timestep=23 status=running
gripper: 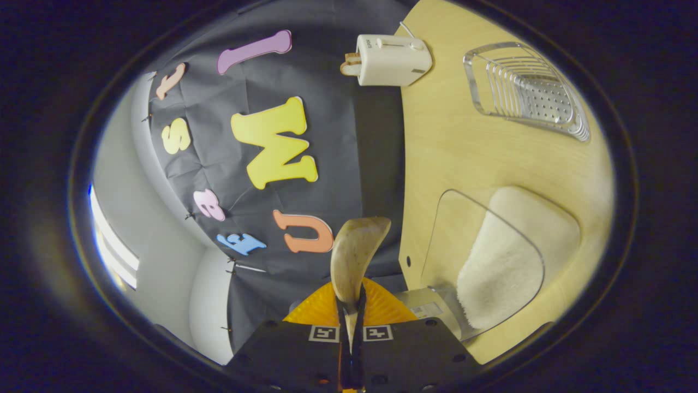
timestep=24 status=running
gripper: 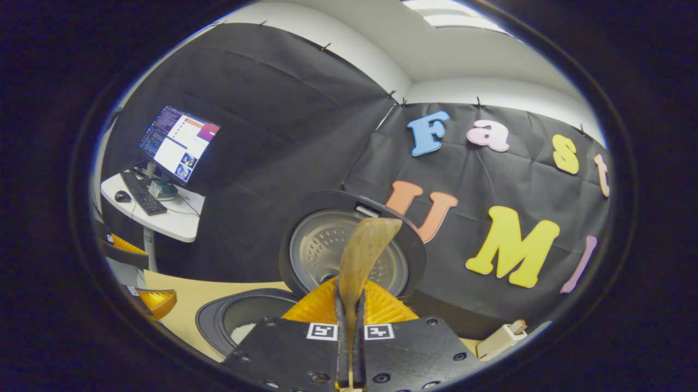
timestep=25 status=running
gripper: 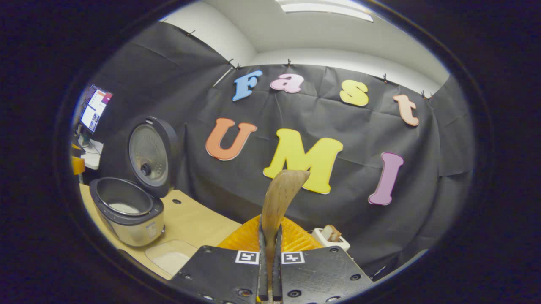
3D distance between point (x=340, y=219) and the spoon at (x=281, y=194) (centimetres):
65.0
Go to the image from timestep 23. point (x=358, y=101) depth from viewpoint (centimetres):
49.9
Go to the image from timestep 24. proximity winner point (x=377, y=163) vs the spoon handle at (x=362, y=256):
spoon handle at (x=362, y=256)
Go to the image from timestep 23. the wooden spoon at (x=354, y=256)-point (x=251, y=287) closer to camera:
wooden spoon at (x=354, y=256)
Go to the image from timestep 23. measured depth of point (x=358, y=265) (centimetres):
10.1
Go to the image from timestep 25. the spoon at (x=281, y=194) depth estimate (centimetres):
10.4
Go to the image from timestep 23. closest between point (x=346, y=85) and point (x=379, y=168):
point (x=346, y=85)
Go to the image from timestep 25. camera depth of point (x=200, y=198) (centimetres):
71.8
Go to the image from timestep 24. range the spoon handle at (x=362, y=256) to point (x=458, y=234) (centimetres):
66.7
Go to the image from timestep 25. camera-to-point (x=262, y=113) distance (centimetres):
85.3
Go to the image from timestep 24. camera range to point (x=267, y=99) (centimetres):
70.5
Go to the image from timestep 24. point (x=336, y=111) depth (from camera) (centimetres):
99.3
